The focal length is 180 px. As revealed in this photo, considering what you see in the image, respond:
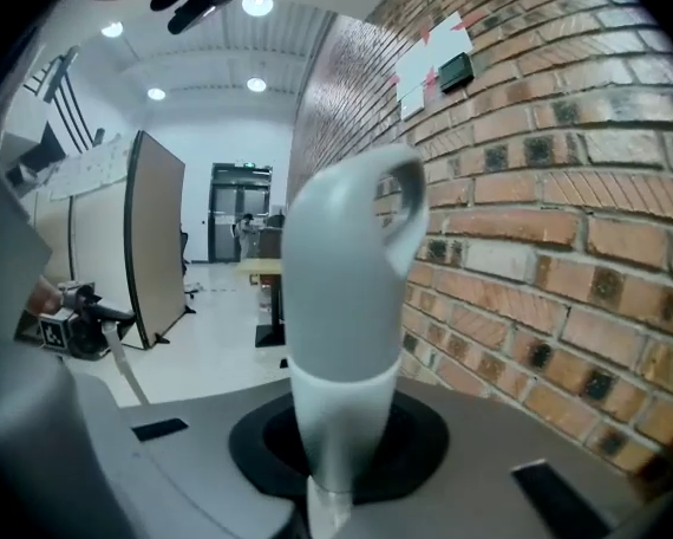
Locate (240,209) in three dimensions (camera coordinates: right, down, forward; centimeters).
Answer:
(-297.3, -185.6, 508.1)

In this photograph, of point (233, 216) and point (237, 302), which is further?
point (233, 216)

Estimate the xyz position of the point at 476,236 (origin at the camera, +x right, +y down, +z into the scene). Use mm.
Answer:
(240, -59, 258)

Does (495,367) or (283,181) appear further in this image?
(283,181)

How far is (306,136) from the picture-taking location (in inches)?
83.68

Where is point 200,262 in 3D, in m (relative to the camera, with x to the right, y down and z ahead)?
(-4.307, -0.243, 4.925)

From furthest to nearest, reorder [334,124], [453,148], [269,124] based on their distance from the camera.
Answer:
[269,124], [334,124], [453,148]

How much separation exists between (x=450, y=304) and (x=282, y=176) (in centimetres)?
610.9

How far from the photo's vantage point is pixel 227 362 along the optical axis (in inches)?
45.57

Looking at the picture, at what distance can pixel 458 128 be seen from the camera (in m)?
0.263

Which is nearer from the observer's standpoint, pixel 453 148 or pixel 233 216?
pixel 453 148

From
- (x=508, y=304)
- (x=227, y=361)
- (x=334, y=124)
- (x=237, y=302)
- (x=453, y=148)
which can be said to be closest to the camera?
(x=508, y=304)

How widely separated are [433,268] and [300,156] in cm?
289.7

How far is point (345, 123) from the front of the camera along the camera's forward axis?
832 millimetres

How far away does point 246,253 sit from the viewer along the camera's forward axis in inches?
194.25

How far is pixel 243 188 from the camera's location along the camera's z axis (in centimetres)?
496.8

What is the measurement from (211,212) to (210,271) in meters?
2.101

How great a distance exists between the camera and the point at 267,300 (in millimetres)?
1808

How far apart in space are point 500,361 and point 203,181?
6627mm

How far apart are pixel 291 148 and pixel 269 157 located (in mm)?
737

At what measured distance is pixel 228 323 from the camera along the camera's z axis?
174.3 cm

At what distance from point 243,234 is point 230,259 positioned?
1.071m

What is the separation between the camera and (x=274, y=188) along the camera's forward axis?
17.305 feet
